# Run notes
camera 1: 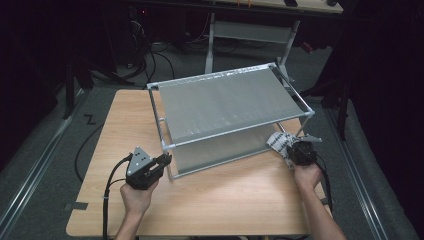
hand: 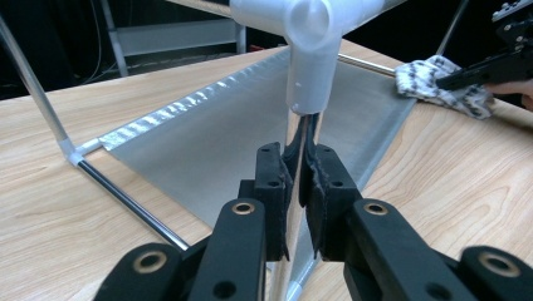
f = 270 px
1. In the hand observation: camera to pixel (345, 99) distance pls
Around 42 centimetres.
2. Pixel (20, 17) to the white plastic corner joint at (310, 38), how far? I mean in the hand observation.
Estimated: 149 centimetres.
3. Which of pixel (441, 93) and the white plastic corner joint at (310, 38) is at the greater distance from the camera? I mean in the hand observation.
Looks like pixel (441, 93).
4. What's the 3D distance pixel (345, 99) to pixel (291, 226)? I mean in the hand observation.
Somewhere around 35 centimetres.
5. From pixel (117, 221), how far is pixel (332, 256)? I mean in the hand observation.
Somewhere around 21 centimetres.
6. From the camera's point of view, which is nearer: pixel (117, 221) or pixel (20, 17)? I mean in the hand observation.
Pixel (117, 221), I think.
